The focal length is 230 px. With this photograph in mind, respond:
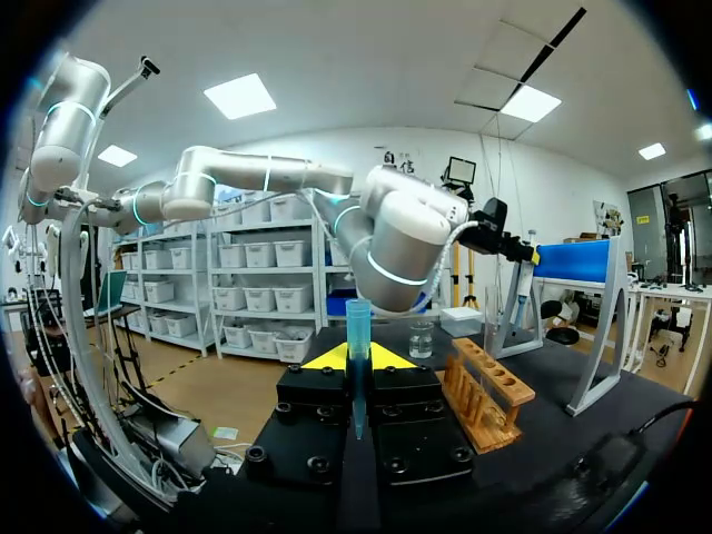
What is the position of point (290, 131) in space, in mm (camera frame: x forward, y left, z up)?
(2575, 885, 1621)

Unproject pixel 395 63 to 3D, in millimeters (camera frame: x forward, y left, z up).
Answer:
(1471, -297, 1669)

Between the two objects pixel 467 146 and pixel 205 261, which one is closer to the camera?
pixel 205 261

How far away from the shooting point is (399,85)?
5.809ft

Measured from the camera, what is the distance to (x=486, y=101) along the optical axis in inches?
72.36

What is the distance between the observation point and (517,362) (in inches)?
16.43

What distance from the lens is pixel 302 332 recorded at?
214.3 centimetres

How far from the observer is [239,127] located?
2.265m

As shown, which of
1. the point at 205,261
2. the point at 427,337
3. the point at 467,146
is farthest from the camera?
the point at 467,146

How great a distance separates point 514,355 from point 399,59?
2.133 metres

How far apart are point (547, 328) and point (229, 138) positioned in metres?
4.359

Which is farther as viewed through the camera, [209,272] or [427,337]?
[209,272]

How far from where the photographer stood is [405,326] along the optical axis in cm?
83.8

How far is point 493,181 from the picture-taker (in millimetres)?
2516

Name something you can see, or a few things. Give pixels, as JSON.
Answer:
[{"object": "beaker", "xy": [419, 339]}]

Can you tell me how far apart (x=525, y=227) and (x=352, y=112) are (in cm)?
258.7

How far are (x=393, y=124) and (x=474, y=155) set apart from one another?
110.2 centimetres

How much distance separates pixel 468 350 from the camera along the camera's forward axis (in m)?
0.358
